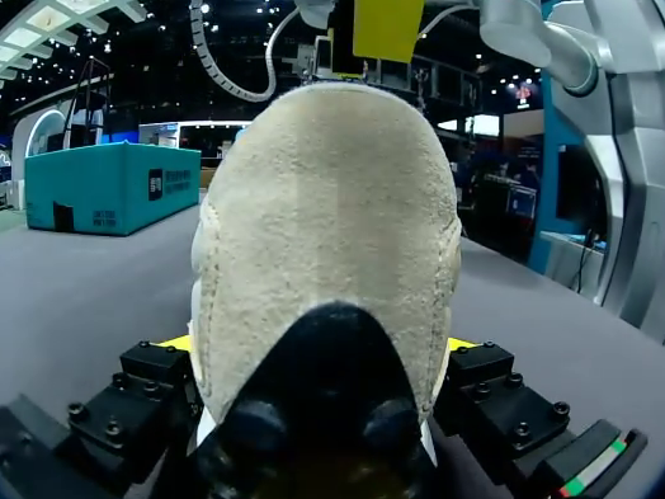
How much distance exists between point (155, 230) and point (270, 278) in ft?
1.386

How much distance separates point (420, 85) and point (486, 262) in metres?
2.426

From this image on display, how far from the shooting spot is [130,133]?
3.504m

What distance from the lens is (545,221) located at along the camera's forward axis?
1.656 metres

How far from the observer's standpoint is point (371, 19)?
0.064 metres

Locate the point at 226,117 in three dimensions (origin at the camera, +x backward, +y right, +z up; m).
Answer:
(-3.975, -1.830, 2.258)

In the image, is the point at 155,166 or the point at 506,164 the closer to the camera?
the point at 155,166

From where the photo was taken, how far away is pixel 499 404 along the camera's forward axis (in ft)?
0.167

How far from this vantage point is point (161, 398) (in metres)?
0.053

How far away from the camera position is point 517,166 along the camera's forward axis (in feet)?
8.885

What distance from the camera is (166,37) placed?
2915 mm

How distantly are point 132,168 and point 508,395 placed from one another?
0.460 meters

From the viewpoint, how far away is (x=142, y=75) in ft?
10.310

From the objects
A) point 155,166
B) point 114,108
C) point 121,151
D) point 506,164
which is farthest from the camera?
point 114,108

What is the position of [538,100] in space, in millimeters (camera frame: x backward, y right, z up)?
(-2071, 2430, 1684)

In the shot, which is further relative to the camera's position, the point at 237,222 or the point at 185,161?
the point at 185,161

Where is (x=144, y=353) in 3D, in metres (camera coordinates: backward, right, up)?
(-0.064, -0.059, -0.034)

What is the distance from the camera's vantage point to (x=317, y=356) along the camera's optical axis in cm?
4.9

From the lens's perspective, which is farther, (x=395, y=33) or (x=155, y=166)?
(x=155, y=166)

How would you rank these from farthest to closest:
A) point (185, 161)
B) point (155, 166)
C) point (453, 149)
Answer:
point (453, 149), point (185, 161), point (155, 166)

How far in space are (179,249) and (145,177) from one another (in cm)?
17.4

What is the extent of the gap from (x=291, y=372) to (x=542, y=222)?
239.6cm

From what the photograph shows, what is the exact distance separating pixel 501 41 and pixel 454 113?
2594mm
